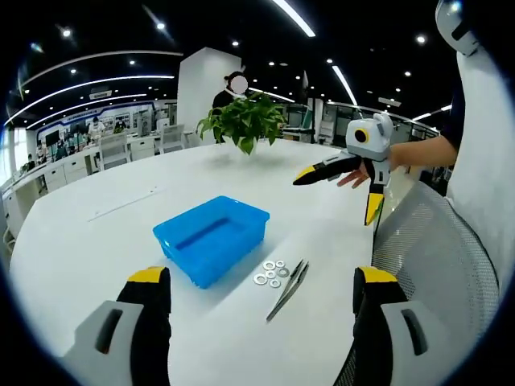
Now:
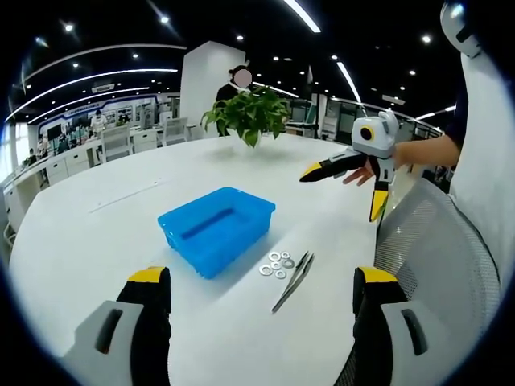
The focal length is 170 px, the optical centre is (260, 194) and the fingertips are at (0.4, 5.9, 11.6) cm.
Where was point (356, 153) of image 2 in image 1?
[350, 156]
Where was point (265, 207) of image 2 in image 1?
[259, 216]
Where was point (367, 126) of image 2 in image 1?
[361, 128]
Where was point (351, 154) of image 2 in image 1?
[345, 157]
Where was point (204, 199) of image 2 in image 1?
[199, 209]
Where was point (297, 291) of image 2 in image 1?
[292, 300]
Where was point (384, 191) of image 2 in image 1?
[379, 194]
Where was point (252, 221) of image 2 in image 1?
[247, 230]
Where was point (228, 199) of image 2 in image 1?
[223, 209]
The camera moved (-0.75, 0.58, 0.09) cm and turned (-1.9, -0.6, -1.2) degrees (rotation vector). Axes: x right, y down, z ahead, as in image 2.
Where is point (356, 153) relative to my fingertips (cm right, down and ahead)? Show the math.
Match in image 1: (350, 156)
Lens distortion: too large to triangulate
Depth ~ 27.0 cm
Right of the camera ~ 17.4 cm
Down from the camera ~ -7.3 cm
Offset = (right, down, depth) - fingertips = (17.4, -7.3, 27.0) - (0.4, 5.9, 11.6) = (17.0, -13.2, 15.4) cm
Between the fingers? no
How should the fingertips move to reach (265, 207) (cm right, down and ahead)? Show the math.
Match in image 1: (259, 216)
Lens distortion: small
Corrected for the turn = (259, 216) rotated by (1.9, 0.6, 1.2) degrees = (260, 210)
Disparity in x = 260 - 265 = -5 px, too small to triangulate
Depth ~ 30.3 cm
Right of the camera ~ 0.7 cm
Down from the camera ~ 2.3 cm
Offset = (right, down, depth) - fingertips = (0.7, 2.3, 30.3) - (0.4, 5.9, 11.6) = (0.3, -3.6, 18.7) cm
Between the fingers? no
